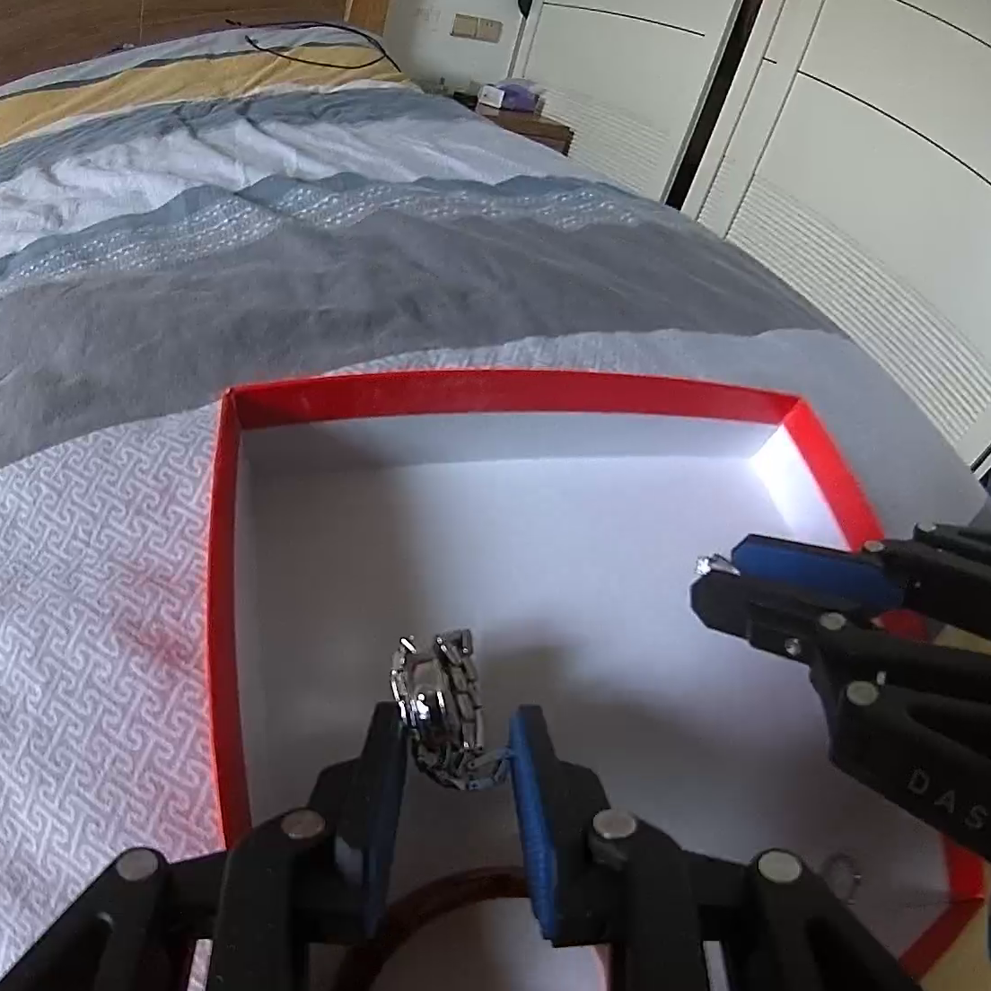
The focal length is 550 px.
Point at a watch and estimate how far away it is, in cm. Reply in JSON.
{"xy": [442, 713], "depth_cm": 11.4}
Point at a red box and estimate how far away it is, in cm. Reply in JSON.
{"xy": [684, 394], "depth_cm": 16.9}
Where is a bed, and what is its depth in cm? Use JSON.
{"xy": [47, 547], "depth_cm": 13.6}
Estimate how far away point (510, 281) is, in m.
0.254
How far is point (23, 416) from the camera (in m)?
0.160
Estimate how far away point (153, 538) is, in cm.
14.5
